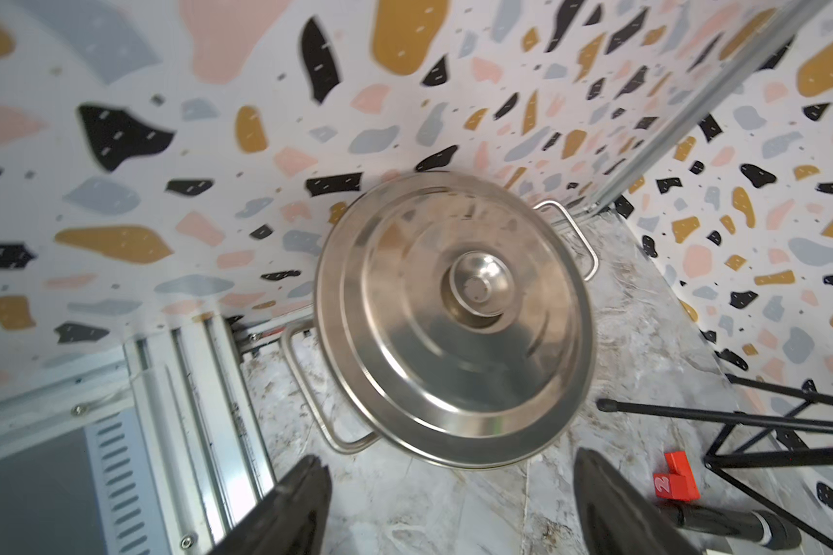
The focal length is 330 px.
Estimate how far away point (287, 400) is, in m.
0.36
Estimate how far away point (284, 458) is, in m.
0.34
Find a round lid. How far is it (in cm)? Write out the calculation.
Position in the image: (445, 344)
Endpoints: (394, 180), (514, 463)
Span in the image = √((514 − 394)² + (463 − 180)²) = 307 px
Real span ≈ 25.8 cm
Distance = focal length × real span ÷ span in the image = 330 × 25.8 ÷ 307 = 27.7 cm
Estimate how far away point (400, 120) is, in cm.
28.1
